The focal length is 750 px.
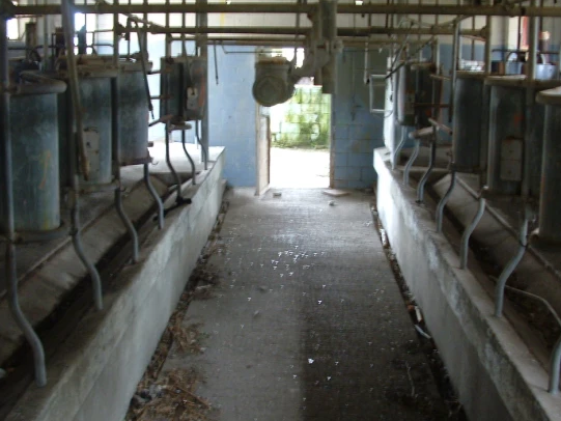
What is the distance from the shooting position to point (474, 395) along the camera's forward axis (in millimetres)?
3505

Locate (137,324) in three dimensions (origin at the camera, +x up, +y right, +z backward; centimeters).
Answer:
(-60, -76, -400)

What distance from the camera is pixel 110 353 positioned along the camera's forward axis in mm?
3325

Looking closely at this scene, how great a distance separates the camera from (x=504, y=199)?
10.7 feet

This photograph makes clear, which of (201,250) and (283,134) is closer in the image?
(201,250)

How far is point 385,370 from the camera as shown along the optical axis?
170 inches

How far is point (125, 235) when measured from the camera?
5.22m

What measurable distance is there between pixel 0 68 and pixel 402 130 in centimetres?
567

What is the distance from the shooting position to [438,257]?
4.42 meters

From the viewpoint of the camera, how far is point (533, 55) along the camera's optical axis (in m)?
3.31

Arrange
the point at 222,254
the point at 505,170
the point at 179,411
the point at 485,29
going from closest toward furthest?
the point at 505,170
the point at 179,411
the point at 485,29
the point at 222,254

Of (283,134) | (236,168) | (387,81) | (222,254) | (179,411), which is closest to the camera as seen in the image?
(179,411)

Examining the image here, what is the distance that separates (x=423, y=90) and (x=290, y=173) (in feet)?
23.0

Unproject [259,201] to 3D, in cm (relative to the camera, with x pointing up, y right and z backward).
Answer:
(11, -26, -953)

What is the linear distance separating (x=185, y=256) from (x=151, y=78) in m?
5.41

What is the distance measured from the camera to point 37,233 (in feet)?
8.84

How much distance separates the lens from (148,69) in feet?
15.6

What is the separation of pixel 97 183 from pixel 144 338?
95cm

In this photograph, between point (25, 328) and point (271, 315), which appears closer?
point (25, 328)

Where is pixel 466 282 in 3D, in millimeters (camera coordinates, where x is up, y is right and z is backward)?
(-362, 933, -3759)

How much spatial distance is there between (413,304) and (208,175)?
2.87 m

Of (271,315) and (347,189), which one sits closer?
(271,315)

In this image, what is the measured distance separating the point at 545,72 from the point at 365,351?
13.8ft
